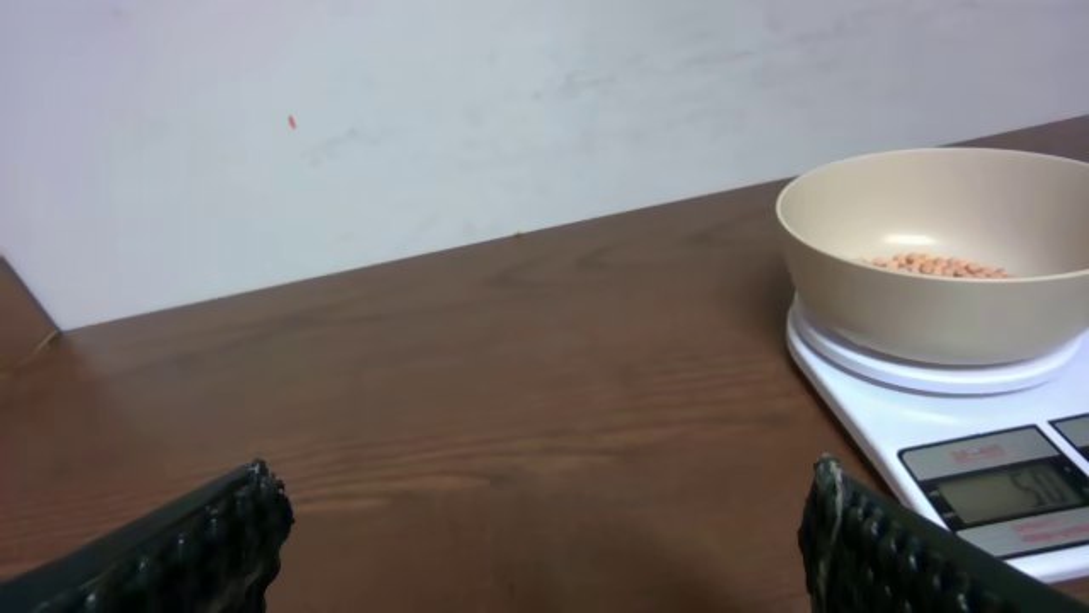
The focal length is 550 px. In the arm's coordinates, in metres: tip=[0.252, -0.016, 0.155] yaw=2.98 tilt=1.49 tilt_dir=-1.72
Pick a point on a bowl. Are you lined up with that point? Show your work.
Bowl: pixel (980, 205)
Going straight down, the gripper lands: below the picture
Gap right in the picture ≈ 0.253 m
Gap up in the picture ≈ 0.256 m
Picture right, in the arm's axes = (cos(yaw), sin(yaw)) = (cos(2.98), sin(2.98)) = (-0.987, 0.161)
Picture up, in the arm's axes = (-sin(yaw), cos(yaw)) = (-0.161, -0.987)
Move = gap right × picture right + gap up × picture up = 0.253 × (-0.987, 0.161) + 0.256 × (-0.161, -0.987) = (-0.291, -0.212) m
Target = tip + move = (0.252, -0.016) + (-0.291, -0.212) = (-0.039, -0.228) m
Length of the move = √((-0.291)² + (-0.212)²) = 0.360 m
Lined up (within 0.02 m)? 0.360 ≥ 0.02, so no
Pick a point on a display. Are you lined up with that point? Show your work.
Display: pixel (996, 494)
Going straight down, the gripper lands: below the picture
Gap right in the picture ≈ 0.169 m
Gap up in the picture ≈ 0.096 m
Picture right, in the arm's axes = (cos(yaw), sin(yaw)) = (cos(2.98), sin(2.98)) = (-0.987, 0.161)
Picture up, in the arm's axes = (-sin(yaw), cos(yaw)) = (-0.161, -0.987)
Move = gap right × picture right + gap up × picture up = 0.169 × (-0.987, 0.161) + 0.096 × (-0.161, -0.987) = (-0.182, -0.068) m
Target = tip + move = (0.252, -0.016) + (-0.182, -0.068) = (0.070, -0.084) m
Length of the move = √((-0.182)² + (-0.068)²) = 0.194 m
Lined up (within 0.02 m)? 0.194 ≥ 0.02, so no
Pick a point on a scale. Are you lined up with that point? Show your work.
Scale: pixel (970, 435)
Going straight down, the gripper lands: below the picture
Gap right in the picture ≈ 0.177 m
Gap up in the picture ≈ 0.127 m
Picture right, in the arm's axes = (cos(yaw), sin(yaw)) = (cos(2.98), sin(2.98)) = (-0.987, 0.161)
Picture up, in the arm's axes = (-sin(yaw), cos(yaw)) = (-0.161, -0.987)
Move = gap right × picture right + gap up × picture up = 0.177 × (-0.987, 0.161) + 0.127 × (-0.161, -0.987) = (-0.195, -0.097) m
Target = tip + move = (0.252, -0.016) + (-0.195, -0.097) = (0.057, -0.113) m
Length of the move = √((-0.195)² + (-0.097)²) = 0.218 m
Lined up (within 0.02 m)? 0.218 ≥ 0.02, so no
